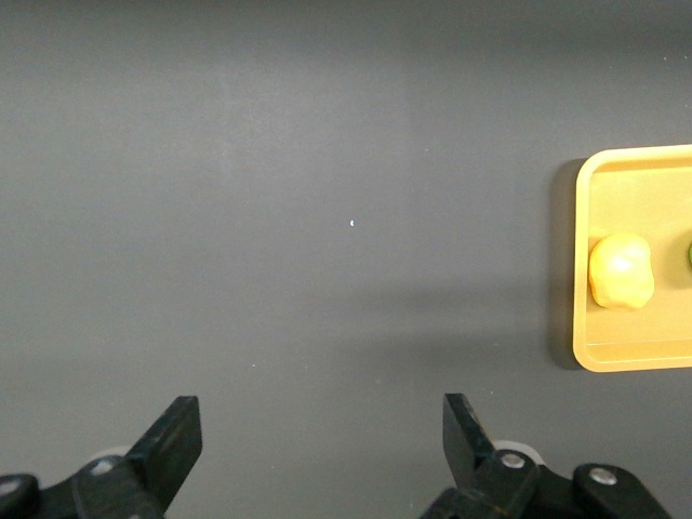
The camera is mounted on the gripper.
(1) Tell me the up/down offset of the potato located at (620, 271) relative to the end effector's line of sight in the wrist image.
Solution: Up 2.7cm.
(2) Along the approach vector, what's the offset from the TCP to the potato located at (620, 271)?
Solution: 30.2cm.
(3) Say whether the arm needs to shift left or right to align with the potato located at (620, 271).
Solution: Right.
